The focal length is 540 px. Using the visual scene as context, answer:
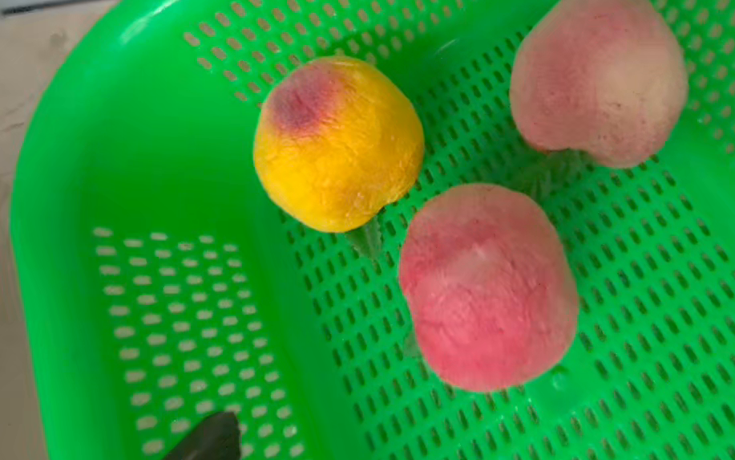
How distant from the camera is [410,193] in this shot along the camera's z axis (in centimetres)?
25.9

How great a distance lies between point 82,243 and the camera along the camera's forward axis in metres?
0.212

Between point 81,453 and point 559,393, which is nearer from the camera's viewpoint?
point 81,453

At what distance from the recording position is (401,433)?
245mm

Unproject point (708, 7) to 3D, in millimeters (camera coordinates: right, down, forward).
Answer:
(126, -75, 172)

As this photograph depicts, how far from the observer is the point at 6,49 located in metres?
0.376

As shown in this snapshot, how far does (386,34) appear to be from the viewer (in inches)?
9.83

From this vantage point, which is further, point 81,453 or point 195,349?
point 195,349

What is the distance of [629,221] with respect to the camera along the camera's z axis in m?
0.223

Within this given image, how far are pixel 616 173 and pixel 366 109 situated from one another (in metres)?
0.115

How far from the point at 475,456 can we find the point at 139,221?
16.0cm

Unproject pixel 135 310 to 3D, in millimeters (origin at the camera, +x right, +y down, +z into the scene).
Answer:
(-80, 24, 215)

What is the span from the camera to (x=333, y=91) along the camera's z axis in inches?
8.47

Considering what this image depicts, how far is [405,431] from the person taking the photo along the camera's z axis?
0.798 ft

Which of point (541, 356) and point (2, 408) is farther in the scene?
point (2, 408)

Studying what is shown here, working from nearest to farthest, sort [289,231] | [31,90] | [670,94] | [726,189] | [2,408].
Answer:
1. [670,94]
2. [726,189]
3. [289,231]
4. [2,408]
5. [31,90]

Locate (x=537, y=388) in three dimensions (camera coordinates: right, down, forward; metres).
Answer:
(0.071, 0.060, 0.227)

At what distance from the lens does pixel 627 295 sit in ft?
0.720

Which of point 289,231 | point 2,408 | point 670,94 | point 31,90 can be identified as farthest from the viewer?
point 31,90

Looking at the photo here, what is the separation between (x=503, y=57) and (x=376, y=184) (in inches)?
3.73

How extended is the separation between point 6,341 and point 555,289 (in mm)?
291

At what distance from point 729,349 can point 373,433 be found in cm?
15.0

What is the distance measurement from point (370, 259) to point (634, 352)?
0.393ft
